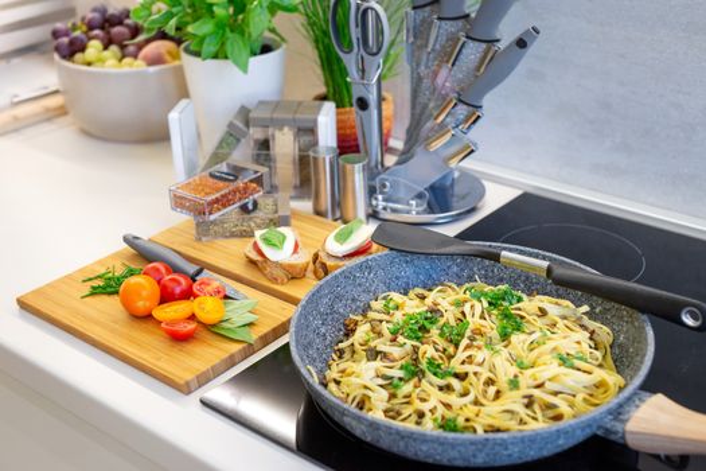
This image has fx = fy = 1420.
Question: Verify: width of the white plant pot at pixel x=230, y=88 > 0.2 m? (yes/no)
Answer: no

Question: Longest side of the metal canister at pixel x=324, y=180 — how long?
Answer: 0.1 m

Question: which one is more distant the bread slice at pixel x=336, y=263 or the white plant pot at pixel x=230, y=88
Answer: the white plant pot

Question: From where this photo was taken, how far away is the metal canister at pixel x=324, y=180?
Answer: 1.7 m

